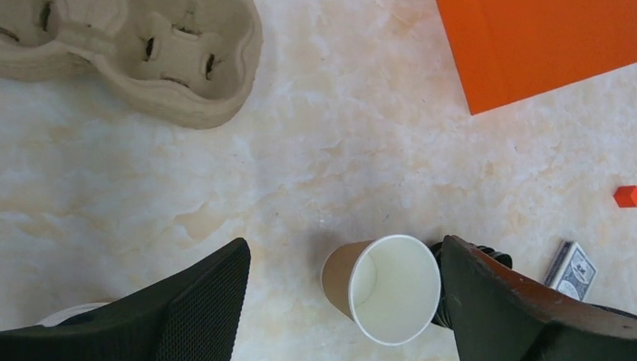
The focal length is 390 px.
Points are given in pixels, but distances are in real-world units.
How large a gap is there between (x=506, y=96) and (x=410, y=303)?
10.03 inches

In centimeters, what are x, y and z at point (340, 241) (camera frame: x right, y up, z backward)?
(2.3, -6.2, -39.5)

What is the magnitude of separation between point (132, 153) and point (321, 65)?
0.196 meters

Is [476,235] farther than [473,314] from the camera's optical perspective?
Yes

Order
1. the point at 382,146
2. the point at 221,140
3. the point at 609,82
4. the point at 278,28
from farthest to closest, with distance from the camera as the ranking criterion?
the point at 609,82 → the point at 382,146 → the point at 278,28 → the point at 221,140

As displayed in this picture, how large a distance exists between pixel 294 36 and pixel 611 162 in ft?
1.749

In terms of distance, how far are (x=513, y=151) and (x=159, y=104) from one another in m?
0.431

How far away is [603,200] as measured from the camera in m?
0.568

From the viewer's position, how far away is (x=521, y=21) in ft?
1.257

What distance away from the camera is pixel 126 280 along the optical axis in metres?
0.321

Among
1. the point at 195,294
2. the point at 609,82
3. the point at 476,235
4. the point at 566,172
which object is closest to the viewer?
the point at 195,294

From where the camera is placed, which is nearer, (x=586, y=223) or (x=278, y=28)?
(x=278, y=28)

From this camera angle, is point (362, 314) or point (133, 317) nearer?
point (133, 317)

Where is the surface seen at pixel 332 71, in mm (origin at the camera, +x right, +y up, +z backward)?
(16, 113, -411)

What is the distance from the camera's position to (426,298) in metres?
0.330

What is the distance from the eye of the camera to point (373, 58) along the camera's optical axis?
0.431m

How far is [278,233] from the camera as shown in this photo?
37.2 centimetres

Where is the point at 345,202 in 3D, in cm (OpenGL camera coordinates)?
(2.9, -2.3, -40.2)

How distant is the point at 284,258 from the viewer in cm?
37.1

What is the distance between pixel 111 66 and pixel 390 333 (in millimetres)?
282

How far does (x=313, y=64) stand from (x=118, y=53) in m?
0.186

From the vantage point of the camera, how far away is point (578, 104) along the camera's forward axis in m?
0.564

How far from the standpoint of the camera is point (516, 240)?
1.608 ft
